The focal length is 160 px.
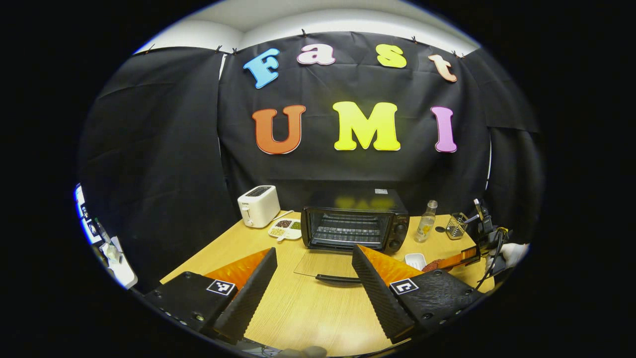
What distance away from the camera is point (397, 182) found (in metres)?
0.734

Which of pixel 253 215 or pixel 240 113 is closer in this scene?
pixel 253 215

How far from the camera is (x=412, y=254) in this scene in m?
0.380

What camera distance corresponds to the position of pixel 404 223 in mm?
385

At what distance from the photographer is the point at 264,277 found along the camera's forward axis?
100mm

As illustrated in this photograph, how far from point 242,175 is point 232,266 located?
88.6 centimetres

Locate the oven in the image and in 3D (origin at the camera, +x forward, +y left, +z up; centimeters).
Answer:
(355,226), at (57.0, -14.8, -18.7)

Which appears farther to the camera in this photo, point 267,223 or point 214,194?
point 214,194

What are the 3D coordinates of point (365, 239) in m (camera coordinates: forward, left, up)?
(0.488, -0.166, -0.218)

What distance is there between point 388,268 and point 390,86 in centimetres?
90.3

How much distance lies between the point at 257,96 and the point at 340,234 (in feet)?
3.009

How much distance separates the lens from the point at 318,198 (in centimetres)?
53.4

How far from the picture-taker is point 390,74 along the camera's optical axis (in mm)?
598

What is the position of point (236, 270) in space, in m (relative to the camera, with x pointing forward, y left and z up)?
(0.090, 0.059, -0.073)

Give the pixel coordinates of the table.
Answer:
(308,308)

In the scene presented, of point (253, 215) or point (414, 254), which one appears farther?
point (253, 215)

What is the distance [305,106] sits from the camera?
29.31 inches

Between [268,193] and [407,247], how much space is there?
2.065 feet

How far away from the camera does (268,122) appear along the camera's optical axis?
0.781 metres
